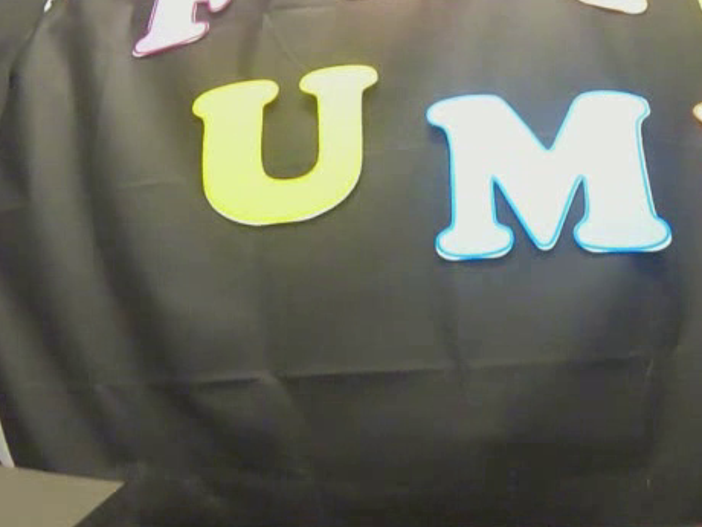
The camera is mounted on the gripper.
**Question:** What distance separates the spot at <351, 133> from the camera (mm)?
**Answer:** 808mm

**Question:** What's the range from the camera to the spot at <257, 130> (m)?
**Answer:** 0.848m

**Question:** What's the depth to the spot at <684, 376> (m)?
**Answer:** 0.627m

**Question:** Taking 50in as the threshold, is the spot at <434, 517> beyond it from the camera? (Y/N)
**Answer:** N

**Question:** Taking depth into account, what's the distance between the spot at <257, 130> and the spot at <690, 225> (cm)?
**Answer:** 73.2cm

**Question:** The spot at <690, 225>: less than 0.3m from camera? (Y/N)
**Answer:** N

